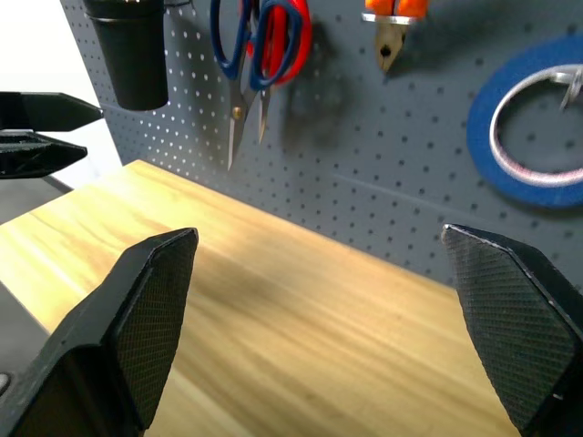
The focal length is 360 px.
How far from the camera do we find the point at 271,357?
0.34 m

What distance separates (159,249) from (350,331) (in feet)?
1.03

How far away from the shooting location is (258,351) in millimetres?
352

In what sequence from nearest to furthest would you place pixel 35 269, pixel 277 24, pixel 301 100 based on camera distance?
pixel 277 24 < pixel 301 100 < pixel 35 269

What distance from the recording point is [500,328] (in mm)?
76

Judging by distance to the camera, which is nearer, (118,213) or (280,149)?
(280,149)

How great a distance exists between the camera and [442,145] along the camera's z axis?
31.9 cm

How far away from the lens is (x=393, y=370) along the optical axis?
1.051ft

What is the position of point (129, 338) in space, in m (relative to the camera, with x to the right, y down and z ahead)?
(-0.028, 0.021, 0.063)

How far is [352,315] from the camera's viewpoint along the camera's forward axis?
37.3 centimetres

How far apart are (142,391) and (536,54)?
0.30m

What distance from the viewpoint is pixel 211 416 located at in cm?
30.7

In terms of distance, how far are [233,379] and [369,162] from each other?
0.835 ft

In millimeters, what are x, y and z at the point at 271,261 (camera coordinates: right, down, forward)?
(-17, 55, 444)

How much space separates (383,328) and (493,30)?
27.0cm

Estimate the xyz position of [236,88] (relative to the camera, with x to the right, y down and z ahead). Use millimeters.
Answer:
(-47, -123, 343)

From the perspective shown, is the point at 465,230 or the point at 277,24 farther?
the point at 277,24

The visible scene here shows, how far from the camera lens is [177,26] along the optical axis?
0.44m

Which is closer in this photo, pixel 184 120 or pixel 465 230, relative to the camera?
pixel 465 230

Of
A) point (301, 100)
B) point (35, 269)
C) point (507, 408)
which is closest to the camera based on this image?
point (507, 408)

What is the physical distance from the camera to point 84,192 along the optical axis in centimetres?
62.8

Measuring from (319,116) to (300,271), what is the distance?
17.9 centimetres

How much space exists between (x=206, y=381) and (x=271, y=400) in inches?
2.58
